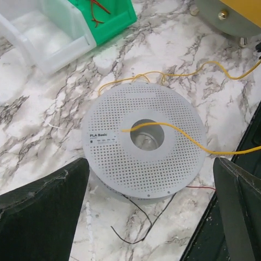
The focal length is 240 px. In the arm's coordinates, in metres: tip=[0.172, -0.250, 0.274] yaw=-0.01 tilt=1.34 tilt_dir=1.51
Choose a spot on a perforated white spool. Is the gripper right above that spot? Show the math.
Perforated white spool: pixel (143, 164)
Spot straight below the gripper: (120, 216)
Gap right in the picture ≈ 0.023 m
Gap up in the picture ≈ 0.066 m
Picture right, in the arm's axes = (cos(yaw), sin(yaw)) = (cos(-0.01), sin(-0.01)) = (1.000, -0.010)
Picture up, in the arm's axes = (-sin(yaw), cos(yaw)) = (0.010, 1.000)
Move = gap right · picture right + gap up · picture up = 0.023 · (1.000, -0.010) + 0.066 · (0.010, 1.000) = (0.024, 0.066) m
Target = tip + move = (0.172, -0.250) + (0.024, 0.066) = (0.196, -0.184) m
Distance to move = √(0.024² + 0.066²) = 0.070 m
Lined up (within 0.02 m)? 0.070 ≥ 0.02, so no
